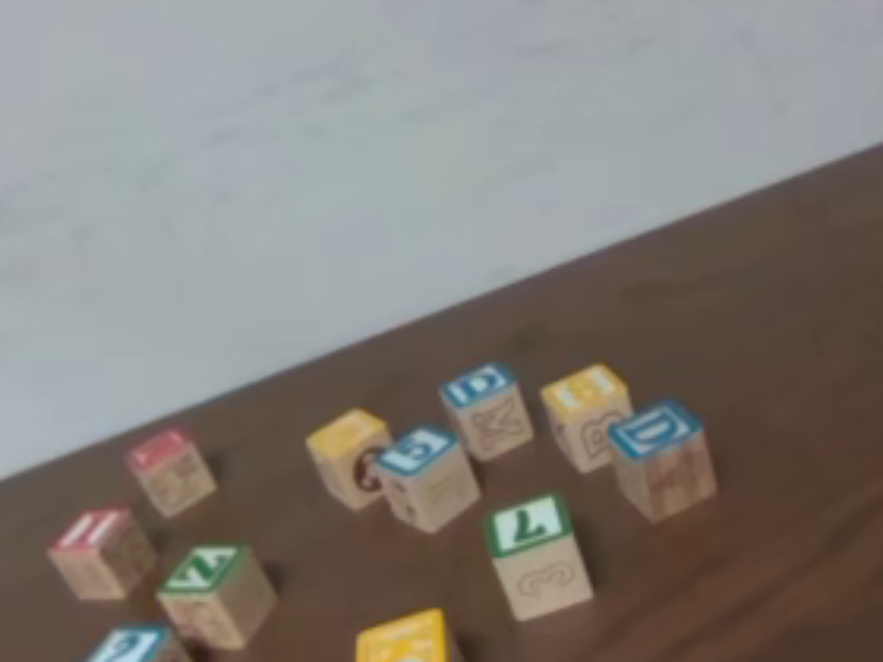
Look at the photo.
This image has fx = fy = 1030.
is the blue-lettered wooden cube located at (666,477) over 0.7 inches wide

Yep.

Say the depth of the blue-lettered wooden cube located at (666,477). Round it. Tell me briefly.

Around 15 inches.

